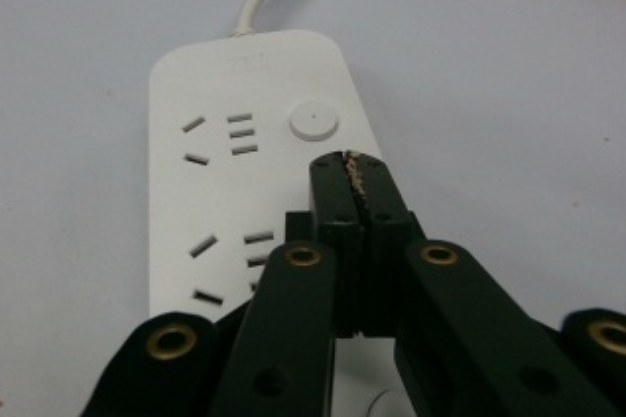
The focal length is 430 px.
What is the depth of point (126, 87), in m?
0.190
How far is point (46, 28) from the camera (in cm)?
21.7
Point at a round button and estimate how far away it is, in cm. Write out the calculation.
Pixel: (313, 120)
Opposite edges: (290, 120), (337, 120)
Apparent size = 337 - 290 = 47 px
Real size ≈ 1.4 cm
Depth = focal length · real size / apparent size = 430 · 1.4 / 47 = 12.8 cm
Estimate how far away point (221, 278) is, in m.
0.104
